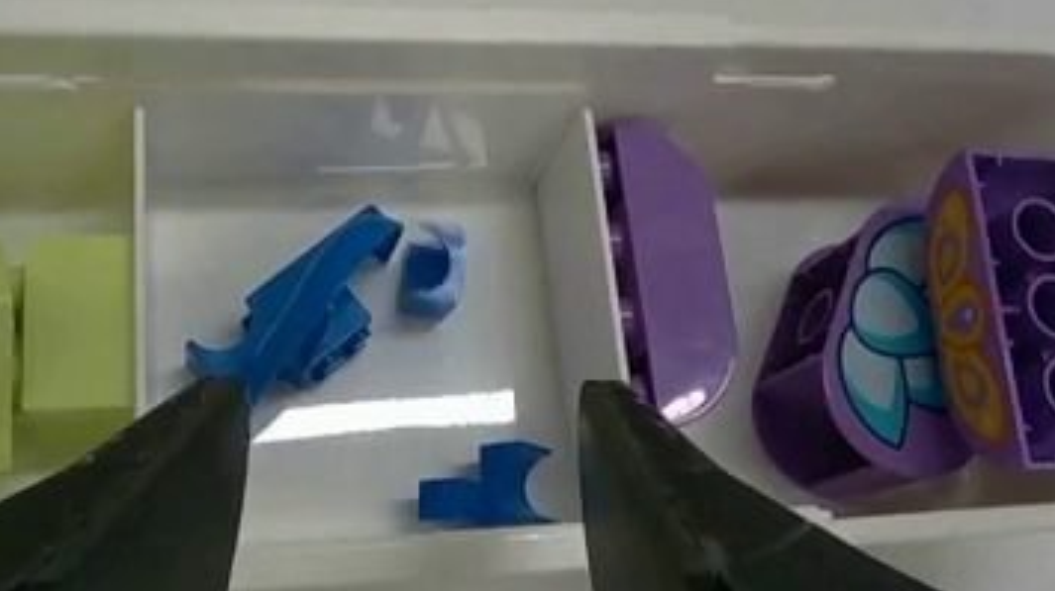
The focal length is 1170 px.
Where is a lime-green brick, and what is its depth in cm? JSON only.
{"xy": [81, 289], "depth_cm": 20.3}
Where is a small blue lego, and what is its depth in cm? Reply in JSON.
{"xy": [488, 500], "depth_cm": 22.6}
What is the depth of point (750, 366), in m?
0.27
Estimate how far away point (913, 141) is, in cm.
26.4
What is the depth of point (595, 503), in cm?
13.5
